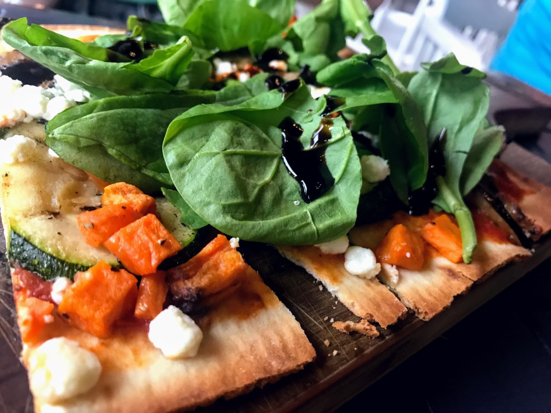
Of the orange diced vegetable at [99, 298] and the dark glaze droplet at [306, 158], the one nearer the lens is the orange diced vegetable.
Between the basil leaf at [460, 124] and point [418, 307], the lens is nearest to point [418, 307].
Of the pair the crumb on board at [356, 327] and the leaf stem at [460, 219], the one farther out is the leaf stem.
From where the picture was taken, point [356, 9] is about 249 mm away.
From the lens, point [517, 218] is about 209 mm away.
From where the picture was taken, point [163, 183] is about 174 mm away.
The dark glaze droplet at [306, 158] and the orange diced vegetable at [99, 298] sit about 74 mm from each other.
